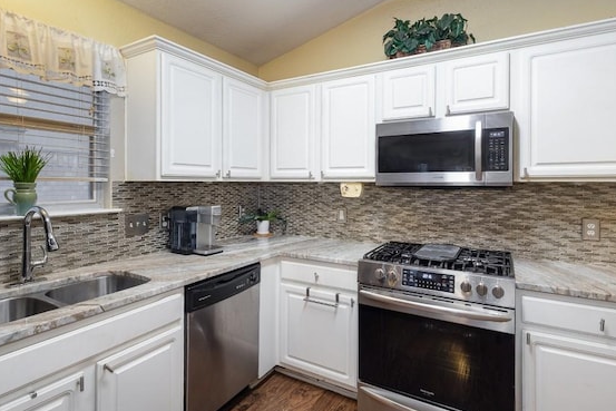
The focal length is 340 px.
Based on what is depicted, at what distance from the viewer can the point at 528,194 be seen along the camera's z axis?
2216 mm

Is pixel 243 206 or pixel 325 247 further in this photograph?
pixel 243 206

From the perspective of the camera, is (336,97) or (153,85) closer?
(153,85)

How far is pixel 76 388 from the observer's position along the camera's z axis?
125cm

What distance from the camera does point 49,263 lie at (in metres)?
1.70

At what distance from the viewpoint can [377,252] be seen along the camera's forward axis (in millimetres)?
2183

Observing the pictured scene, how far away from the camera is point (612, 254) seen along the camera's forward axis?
2033 mm

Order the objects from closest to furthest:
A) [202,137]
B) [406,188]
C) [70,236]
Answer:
[70,236]
[202,137]
[406,188]

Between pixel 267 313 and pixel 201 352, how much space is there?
1.93ft

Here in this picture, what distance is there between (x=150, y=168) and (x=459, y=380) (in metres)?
2.01

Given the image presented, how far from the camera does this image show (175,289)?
5.34 ft

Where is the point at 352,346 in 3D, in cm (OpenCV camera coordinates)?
(27, 87, 213)

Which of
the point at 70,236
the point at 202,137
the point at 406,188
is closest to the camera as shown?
the point at 70,236

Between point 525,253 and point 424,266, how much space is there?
0.82 meters

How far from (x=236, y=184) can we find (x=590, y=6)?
2.69 meters

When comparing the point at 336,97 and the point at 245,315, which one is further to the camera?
the point at 336,97

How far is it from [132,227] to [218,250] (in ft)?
1.84

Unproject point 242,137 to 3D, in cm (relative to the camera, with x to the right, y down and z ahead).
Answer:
(-50, -51, 250)

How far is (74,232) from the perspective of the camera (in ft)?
5.92

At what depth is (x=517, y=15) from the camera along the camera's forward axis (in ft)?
7.33

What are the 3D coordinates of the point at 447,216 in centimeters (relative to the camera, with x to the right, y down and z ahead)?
(99, 8, 246)

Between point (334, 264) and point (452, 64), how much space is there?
1432 millimetres

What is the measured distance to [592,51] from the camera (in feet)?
5.84
